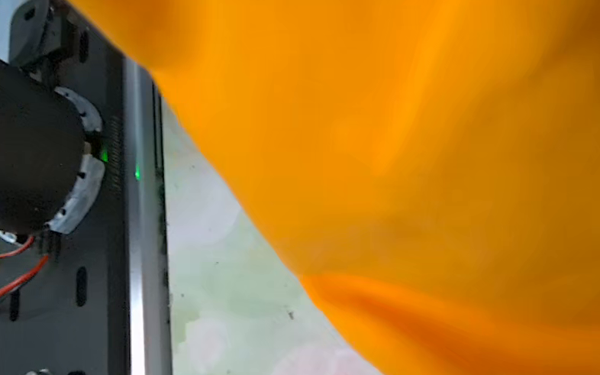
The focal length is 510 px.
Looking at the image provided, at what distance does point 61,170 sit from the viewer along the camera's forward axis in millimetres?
191

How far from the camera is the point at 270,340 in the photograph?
180mm

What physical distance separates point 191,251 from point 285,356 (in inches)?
2.17

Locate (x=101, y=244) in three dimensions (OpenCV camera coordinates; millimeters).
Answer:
(-80, 22, 203)

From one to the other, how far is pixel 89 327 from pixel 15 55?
13.8 centimetres

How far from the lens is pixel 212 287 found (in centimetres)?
19.5

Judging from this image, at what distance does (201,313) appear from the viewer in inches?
7.62

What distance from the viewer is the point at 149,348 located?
19.6 cm

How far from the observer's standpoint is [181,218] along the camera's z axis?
0.683 ft

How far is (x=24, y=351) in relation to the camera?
0.683 ft

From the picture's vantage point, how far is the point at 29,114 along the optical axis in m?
0.176

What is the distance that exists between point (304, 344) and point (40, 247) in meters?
0.121

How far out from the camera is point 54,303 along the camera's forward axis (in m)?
0.208

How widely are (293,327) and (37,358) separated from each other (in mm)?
112

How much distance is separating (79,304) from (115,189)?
0.153 feet

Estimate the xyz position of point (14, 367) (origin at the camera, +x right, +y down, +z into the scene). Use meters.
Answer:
(-0.122, 0.072, 0.209)

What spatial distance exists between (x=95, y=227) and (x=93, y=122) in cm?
4.1

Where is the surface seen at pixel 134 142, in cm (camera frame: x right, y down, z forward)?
(-7.1, -1.7, 21.8)
